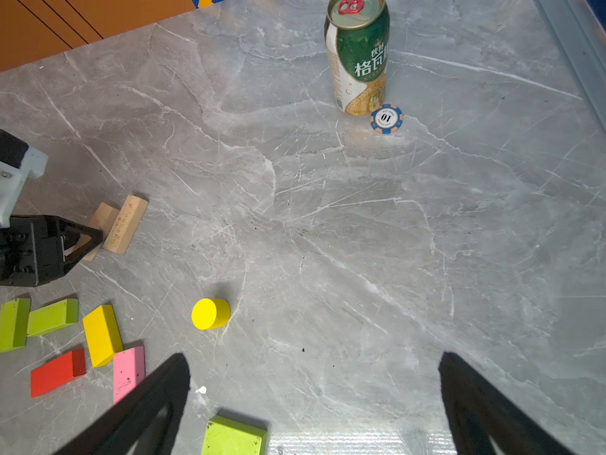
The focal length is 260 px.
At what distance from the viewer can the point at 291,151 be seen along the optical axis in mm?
344

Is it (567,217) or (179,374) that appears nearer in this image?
(179,374)

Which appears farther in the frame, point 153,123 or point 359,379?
point 153,123

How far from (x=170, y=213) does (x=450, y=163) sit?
367 millimetres

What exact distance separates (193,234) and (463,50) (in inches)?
16.61

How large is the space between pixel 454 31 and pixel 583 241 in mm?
286

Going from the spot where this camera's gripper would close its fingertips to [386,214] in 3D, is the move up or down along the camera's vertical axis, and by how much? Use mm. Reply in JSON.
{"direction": "up", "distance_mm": 62}

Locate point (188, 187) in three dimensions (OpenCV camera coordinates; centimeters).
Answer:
(-16.2, -5.3, 36.8)

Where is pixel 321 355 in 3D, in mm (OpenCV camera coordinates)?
(20, 126, 271)

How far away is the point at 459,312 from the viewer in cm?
25.0

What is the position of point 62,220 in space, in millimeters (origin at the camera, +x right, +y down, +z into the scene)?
(-273, -7, 302)

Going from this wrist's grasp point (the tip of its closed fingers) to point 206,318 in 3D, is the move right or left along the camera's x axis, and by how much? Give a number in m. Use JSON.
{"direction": "left", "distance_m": 0.106}

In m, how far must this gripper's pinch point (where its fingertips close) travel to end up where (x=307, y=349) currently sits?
0.195

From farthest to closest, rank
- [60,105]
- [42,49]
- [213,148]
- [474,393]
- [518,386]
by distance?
[42,49] → [60,105] → [213,148] → [518,386] → [474,393]

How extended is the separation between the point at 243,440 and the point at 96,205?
36.9cm

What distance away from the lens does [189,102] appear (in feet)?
1.348

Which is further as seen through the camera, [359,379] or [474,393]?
[359,379]

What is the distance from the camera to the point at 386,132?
1.035ft

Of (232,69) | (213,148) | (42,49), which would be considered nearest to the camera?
(213,148)

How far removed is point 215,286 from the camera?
1.050ft

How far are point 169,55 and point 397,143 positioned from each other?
42.2 centimetres

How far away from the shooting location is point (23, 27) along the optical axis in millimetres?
484

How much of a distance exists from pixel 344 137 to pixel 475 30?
0.732ft

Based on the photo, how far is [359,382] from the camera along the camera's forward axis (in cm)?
25.7

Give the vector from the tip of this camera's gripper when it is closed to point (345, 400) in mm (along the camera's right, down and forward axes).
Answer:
(40, 112, 160)

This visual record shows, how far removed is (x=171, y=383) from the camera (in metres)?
0.088

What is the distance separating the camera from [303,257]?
30.2cm
